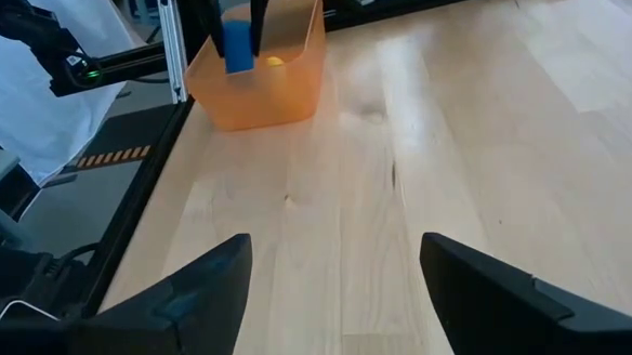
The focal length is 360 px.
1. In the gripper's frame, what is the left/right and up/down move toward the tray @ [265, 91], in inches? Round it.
To center the tray @ [265, 91] on the tool axis, the gripper moves 2 in left and 1 in up.
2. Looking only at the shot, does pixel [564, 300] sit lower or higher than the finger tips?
In the shot, pixel [564, 300] appears lower than the finger tips.
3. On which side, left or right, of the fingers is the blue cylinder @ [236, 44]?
It's left for the blue cylinder @ [236, 44].
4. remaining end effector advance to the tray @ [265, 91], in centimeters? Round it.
I'd say 26 cm.
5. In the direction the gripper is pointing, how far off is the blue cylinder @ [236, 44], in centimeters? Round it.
Something like 27 cm.
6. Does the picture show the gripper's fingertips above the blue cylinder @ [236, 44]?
No.
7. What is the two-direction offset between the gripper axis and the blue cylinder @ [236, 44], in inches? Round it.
Aligning the claw with the blue cylinder @ [236, 44] in the end effector's frame takes 3 in left and 3 in up.
